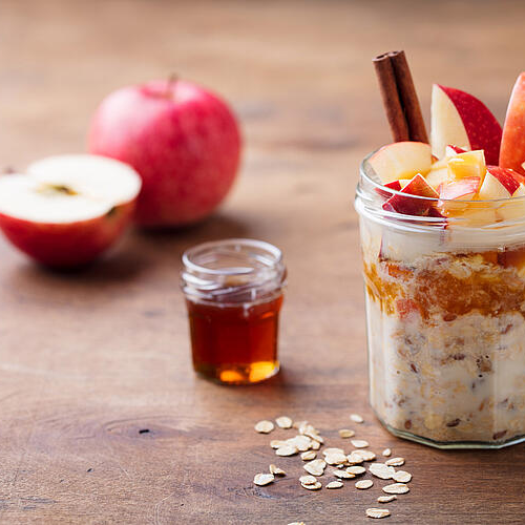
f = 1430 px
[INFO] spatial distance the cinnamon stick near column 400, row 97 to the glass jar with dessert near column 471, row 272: 3 inches
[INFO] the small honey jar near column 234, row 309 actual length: 2 inches
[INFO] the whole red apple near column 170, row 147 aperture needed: 3 inches
